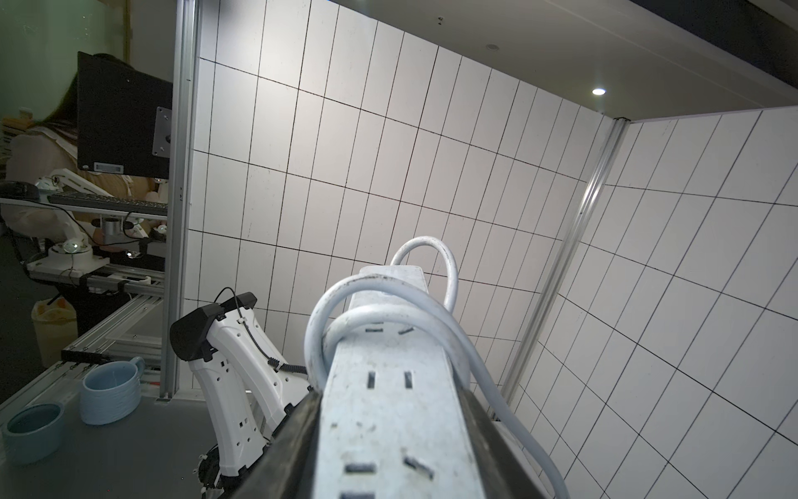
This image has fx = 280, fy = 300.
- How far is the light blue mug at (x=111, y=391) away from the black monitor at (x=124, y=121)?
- 57.1 cm
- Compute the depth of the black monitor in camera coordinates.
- 64.8 cm
